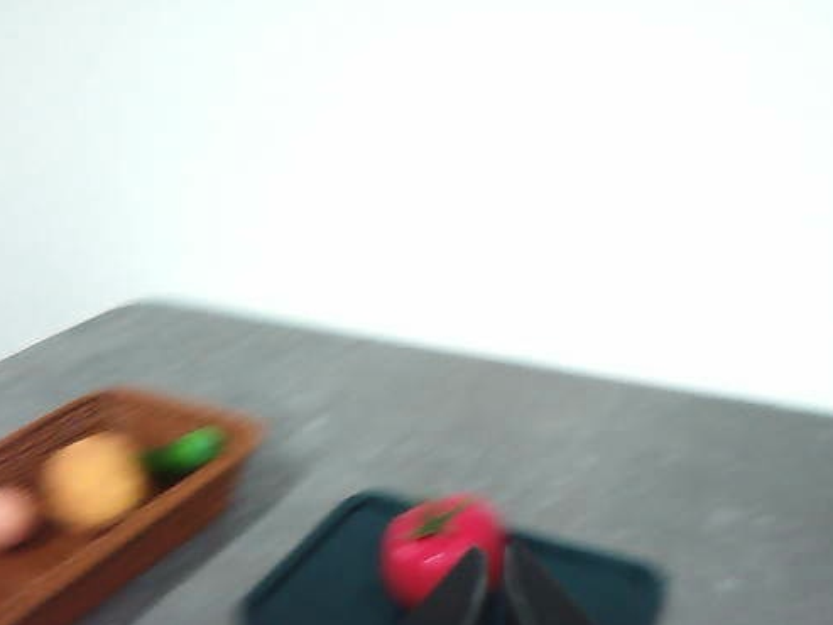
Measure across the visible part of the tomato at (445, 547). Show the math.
True span ≈ 8.2 cm
Endpoints: (382, 563), (504, 533)
Apparent span = √((504 - 382)² + (563 - 533)²) = 126 px
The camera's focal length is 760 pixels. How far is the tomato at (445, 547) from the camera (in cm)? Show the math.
Depth = focal length · true span / apparent span = 760 · 8.2 / 126 = 49.5 cm
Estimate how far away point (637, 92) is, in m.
0.677
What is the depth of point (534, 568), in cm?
11.3
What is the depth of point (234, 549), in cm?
59.0
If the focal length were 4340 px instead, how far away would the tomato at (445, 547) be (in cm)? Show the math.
Depth = focal length · true span / apparent span = 4340 · 8.2 / 126 = 282.4 cm
